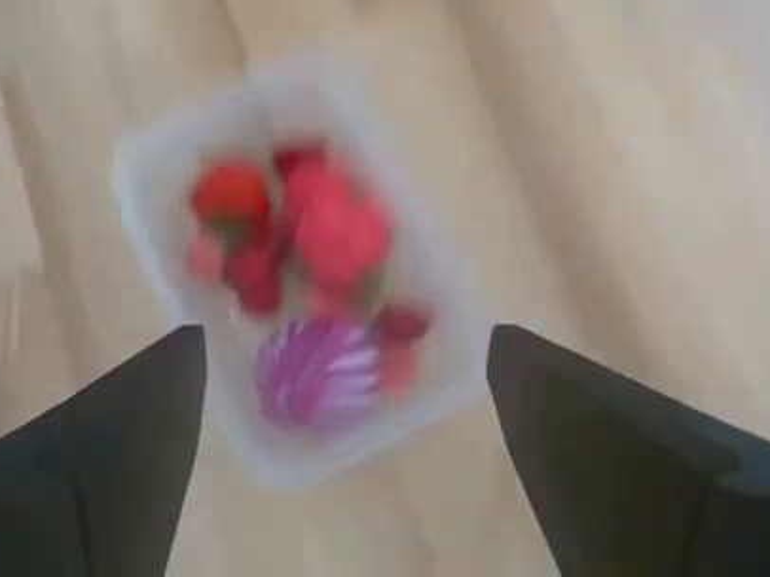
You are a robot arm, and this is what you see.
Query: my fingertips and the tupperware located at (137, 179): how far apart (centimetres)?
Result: 20.4 cm
